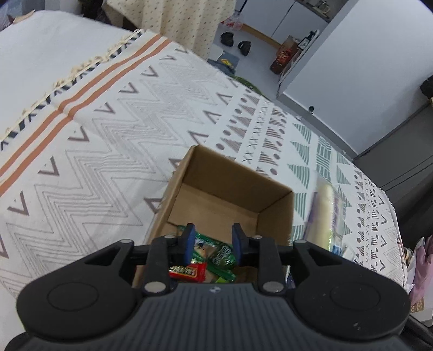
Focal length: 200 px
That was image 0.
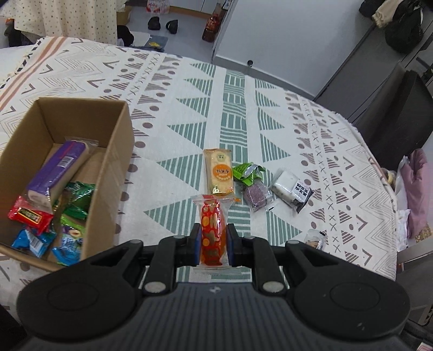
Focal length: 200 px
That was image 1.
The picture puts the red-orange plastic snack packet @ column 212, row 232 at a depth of 0.136m.
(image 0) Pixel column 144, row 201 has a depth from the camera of 0.285m.
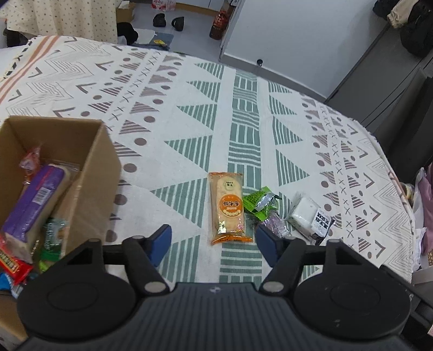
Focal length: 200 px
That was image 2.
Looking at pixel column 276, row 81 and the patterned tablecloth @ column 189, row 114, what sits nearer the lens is the patterned tablecloth @ column 189, row 114.
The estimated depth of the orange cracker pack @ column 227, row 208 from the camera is 0.241m.
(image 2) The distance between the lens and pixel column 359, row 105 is 1.019m.
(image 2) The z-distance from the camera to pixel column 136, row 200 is 0.232m.
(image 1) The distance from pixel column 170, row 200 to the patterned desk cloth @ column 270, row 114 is 0.320m.
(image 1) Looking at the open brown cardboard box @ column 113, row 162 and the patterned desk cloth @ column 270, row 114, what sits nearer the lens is the open brown cardboard box.
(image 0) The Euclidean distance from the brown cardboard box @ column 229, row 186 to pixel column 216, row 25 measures 0.694m.
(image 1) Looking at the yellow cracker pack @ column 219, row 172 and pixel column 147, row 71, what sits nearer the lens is the yellow cracker pack @ column 219, row 172.
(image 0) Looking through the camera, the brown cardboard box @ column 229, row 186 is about 0.295m away.
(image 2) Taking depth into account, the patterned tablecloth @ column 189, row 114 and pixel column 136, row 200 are 0.177m apart.
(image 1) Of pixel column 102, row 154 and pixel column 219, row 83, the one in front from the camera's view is pixel column 102, row 154.
